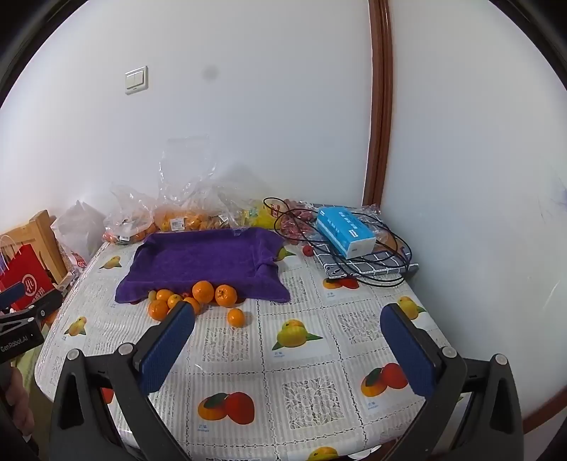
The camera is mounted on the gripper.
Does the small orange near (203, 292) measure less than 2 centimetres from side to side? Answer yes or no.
No

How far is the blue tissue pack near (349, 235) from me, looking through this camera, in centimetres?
49.8 centimetres.

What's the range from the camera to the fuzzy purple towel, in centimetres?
I'd say 52.6 centimetres.

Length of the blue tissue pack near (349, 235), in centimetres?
Somewhere around 17.5 centimetres.

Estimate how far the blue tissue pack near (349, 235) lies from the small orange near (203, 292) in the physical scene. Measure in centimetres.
Around 34.0 centimetres.

